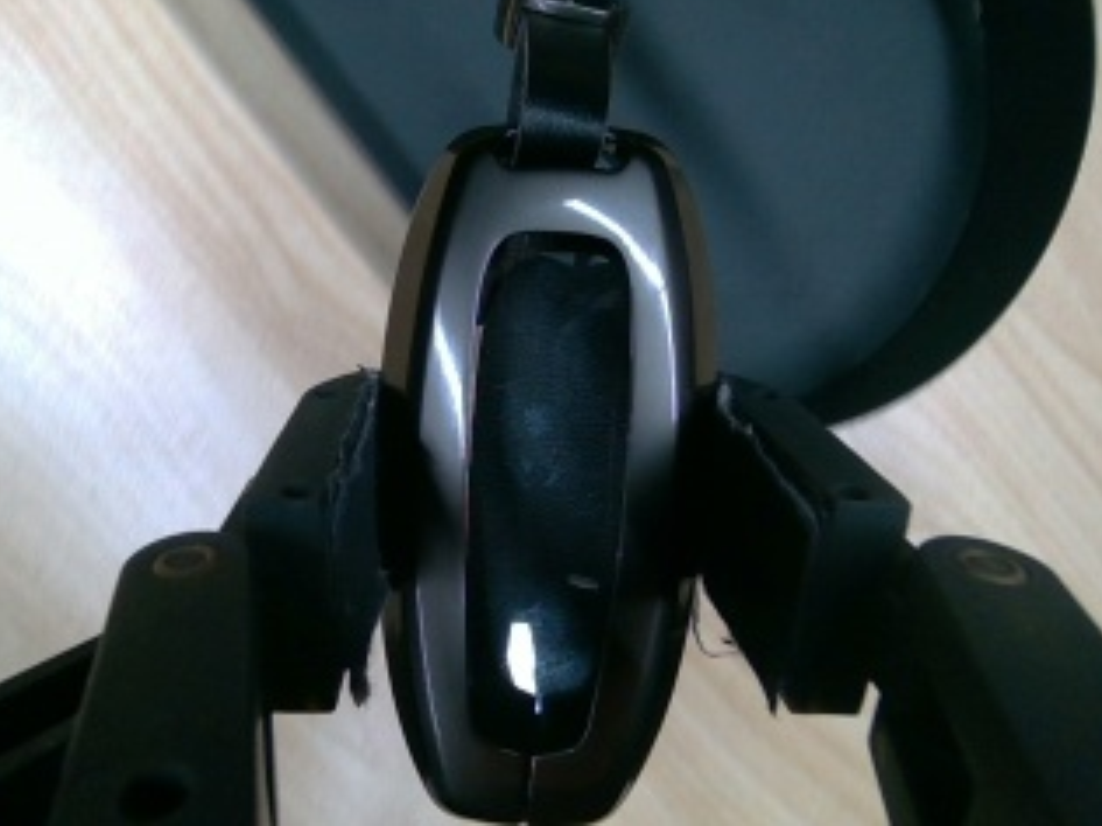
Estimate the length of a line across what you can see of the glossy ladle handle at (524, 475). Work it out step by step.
True size ≈ 3.3 cm
Endpoints: (383, 471), (677, 480)
Size in pixels = √((677 − 383)² + (480 − 471)²) = 294 px
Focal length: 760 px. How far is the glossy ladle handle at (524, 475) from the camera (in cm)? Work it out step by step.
Distance from the camera = focal length × true size / size in pixels = 760 × 3.3 / 294 = 8.5 cm
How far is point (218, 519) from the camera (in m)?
0.19
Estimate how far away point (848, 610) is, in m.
0.07
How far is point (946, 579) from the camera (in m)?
0.06
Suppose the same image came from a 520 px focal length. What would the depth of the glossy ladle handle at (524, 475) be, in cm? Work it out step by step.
Distance from the camera = focal length × true size / size in pixels = 520 × 3.3 / 294 = 5.8 cm
